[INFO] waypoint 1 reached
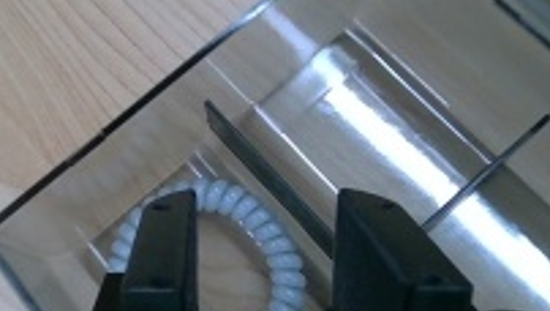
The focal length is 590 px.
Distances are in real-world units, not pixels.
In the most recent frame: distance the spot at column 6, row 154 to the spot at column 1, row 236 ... 2in.
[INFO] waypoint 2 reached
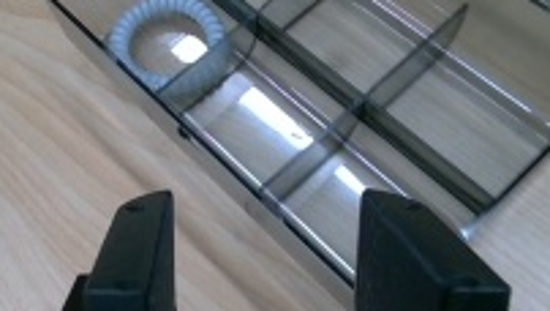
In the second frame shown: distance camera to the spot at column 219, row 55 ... 10in.
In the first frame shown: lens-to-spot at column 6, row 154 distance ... 7in.
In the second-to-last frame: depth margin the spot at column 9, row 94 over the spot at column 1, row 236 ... 2in.
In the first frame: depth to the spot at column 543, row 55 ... 6in.
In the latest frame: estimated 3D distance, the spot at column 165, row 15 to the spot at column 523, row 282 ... 7in.
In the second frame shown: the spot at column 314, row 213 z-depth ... 9in.
